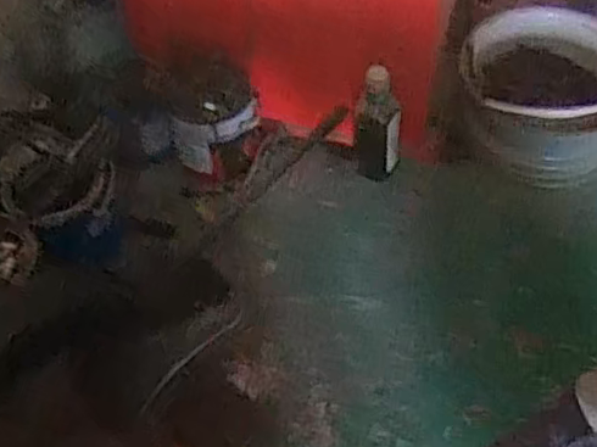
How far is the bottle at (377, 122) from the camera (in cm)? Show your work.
Edge pixels: (379, 64), (374, 181)
Real size ≈ 21.6 cm
Size in the image = √((379 − 374)² + (181 − 64)²) = 117 px
Focal length ≈ 710 px
Depth = focal length × real size ÷ size in the image = 710 × 21.6 ÷ 117 = 131.1 cm
